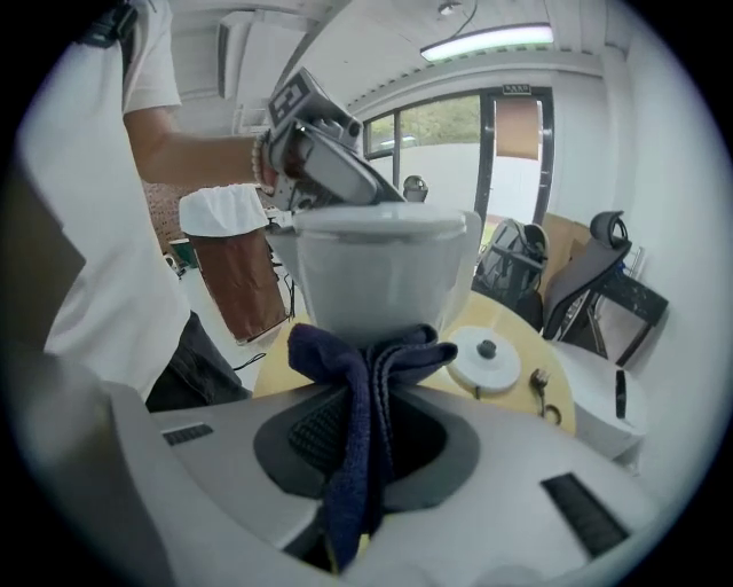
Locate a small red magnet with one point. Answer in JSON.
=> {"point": null}
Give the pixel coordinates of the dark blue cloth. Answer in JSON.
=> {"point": [370, 377]}
